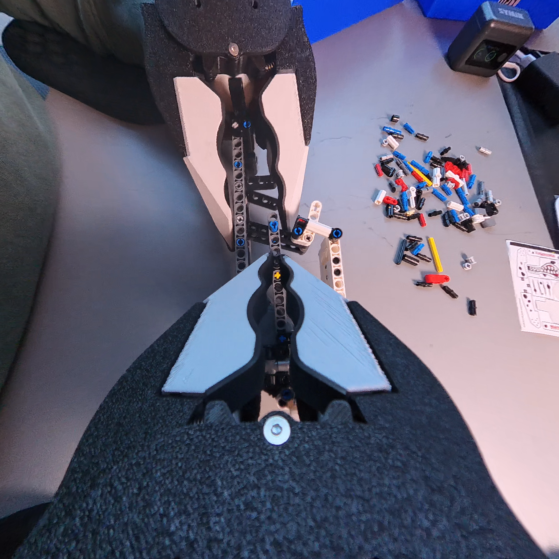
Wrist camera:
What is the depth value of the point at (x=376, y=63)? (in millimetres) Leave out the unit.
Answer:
330
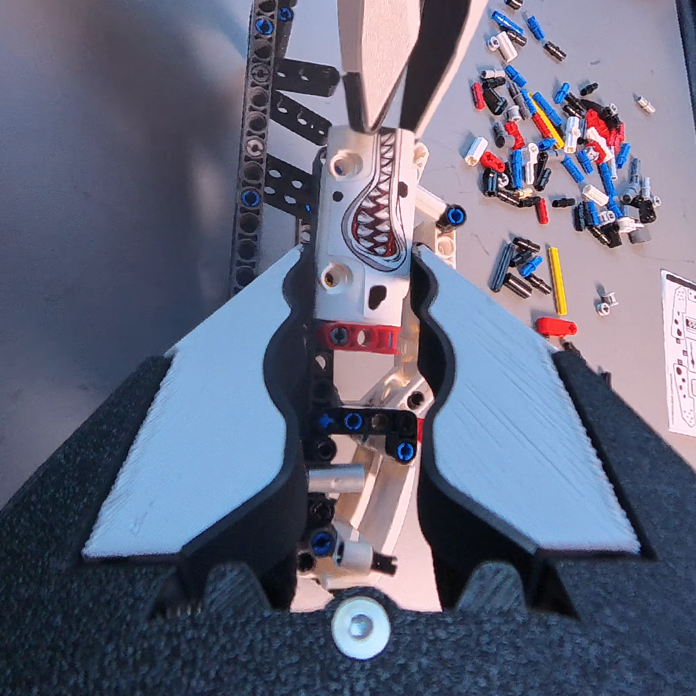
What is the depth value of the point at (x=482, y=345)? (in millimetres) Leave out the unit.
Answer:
96
